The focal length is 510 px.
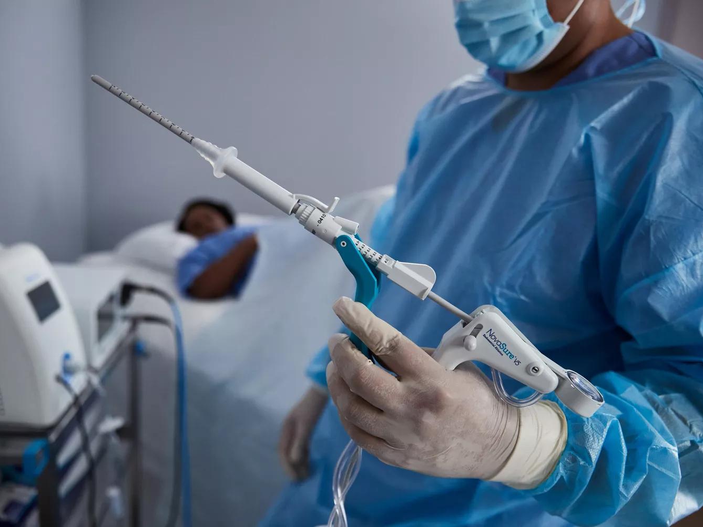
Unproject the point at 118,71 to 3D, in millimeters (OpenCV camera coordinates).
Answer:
(-474, -391, 1031)

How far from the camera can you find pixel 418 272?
1.59 feet

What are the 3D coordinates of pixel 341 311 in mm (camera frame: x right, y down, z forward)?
(-9, 42, 444)

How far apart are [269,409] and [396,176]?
105cm

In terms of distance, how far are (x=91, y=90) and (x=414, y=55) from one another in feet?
2.99

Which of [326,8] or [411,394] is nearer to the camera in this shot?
[411,394]

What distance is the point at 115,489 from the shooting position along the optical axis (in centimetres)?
120

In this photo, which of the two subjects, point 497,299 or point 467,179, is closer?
point 497,299

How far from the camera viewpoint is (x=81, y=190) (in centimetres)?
132

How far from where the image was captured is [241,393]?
145cm

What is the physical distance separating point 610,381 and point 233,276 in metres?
1.60

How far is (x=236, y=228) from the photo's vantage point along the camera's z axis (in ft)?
6.95

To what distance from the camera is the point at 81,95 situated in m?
1.16

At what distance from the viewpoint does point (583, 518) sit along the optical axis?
1.73 feet

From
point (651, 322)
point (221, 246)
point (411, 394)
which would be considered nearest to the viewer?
point (411, 394)

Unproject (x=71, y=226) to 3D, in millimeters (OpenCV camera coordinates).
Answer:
(-796, -106, 1438)

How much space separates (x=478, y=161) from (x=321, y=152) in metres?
1.09

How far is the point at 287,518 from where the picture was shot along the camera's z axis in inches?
32.0

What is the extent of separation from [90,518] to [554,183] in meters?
1.05

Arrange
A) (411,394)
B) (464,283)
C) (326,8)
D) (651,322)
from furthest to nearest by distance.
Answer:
(326,8), (464,283), (651,322), (411,394)

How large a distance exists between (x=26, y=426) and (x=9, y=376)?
0.08 meters

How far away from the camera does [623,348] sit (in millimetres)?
628

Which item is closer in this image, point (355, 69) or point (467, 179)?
point (467, 179)
